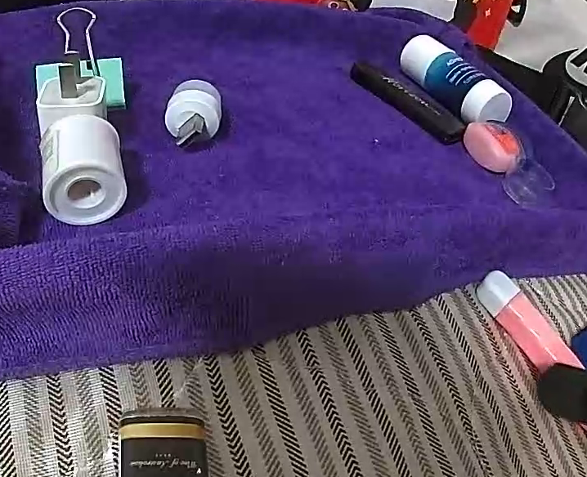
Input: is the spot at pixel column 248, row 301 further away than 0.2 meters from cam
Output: no
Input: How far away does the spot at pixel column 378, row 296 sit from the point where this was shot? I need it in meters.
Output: 0.171 meters
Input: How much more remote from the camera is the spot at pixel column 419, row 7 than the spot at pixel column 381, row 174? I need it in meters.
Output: 0.131 meters
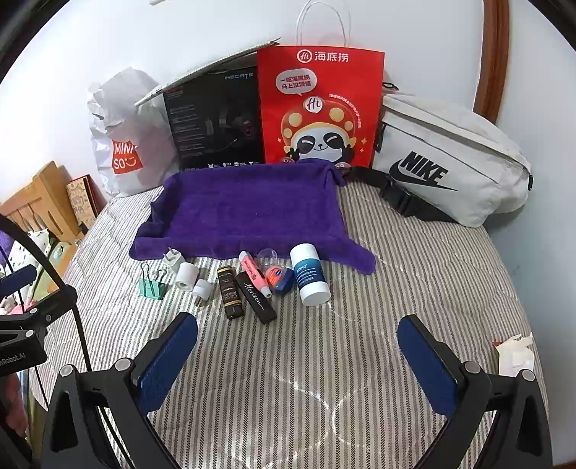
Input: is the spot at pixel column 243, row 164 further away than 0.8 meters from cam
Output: no
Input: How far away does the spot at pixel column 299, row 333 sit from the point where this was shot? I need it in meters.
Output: 0.257 meters
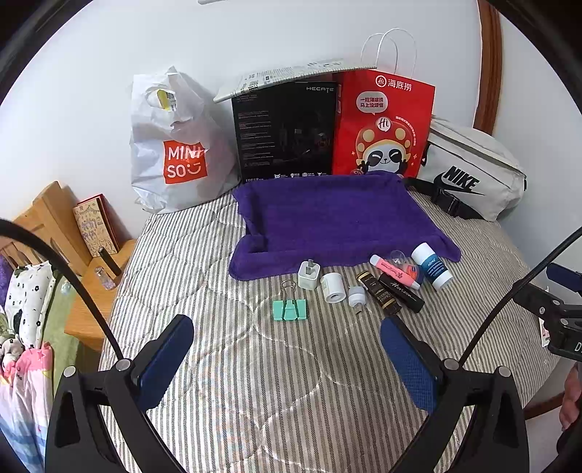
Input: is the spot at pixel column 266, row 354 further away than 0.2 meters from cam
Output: yes
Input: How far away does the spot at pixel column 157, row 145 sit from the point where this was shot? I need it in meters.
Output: 0.334 meters
